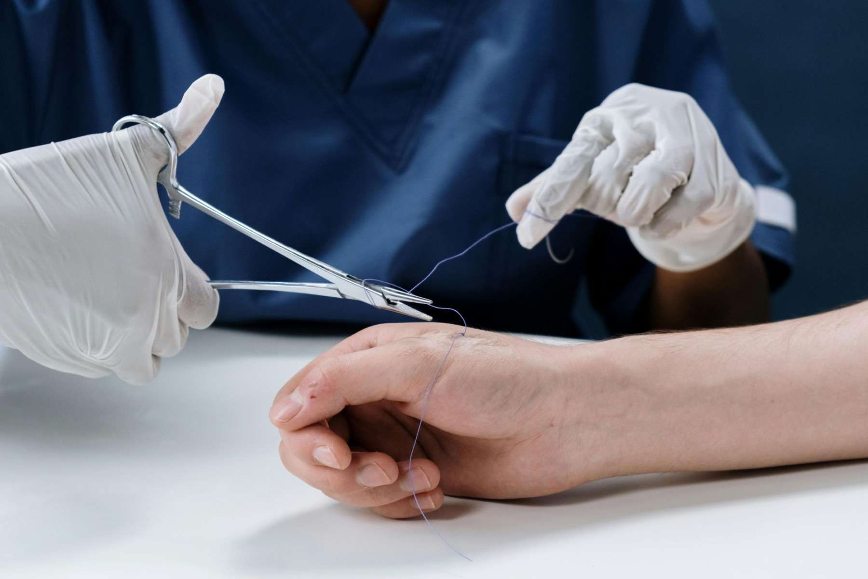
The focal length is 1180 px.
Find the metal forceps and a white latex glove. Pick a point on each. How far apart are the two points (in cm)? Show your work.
Metal forceps: at (310, 263), depth ≈ 39.2 cm
White latex glove: at (645, 180), depth ≈ 46.2 cm
Gap in the image plane ≈ 12.9 cm
Depth gap = 46.2 - 39.2 = 7.0 cm
Distance = √(gap in the image plane² + depth gap²) = √(12.9² + 7.0²) = 14.7 cm
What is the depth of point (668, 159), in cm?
46.4
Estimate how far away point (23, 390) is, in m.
0.46
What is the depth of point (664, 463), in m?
0.40
